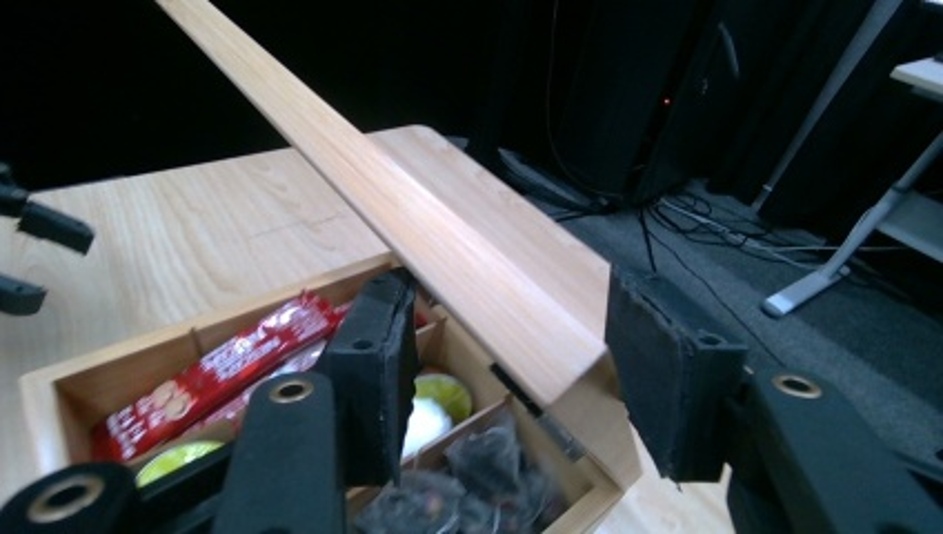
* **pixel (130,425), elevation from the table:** 3.9 centimetres
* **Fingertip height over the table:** 23.5 centimetres
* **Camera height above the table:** 31.1 centimetres
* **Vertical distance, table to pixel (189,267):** 0.0 centimetres
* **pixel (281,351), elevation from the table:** 7.4 centimetres
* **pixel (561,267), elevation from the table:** 0.0 centimetres
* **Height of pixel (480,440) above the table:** 7.3 centimetres
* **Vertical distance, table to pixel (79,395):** 5.5 centimetres
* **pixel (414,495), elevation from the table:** 6.8 centimetres
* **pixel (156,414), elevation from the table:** 4.8 centimetres
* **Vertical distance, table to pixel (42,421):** 7.2 centimetres
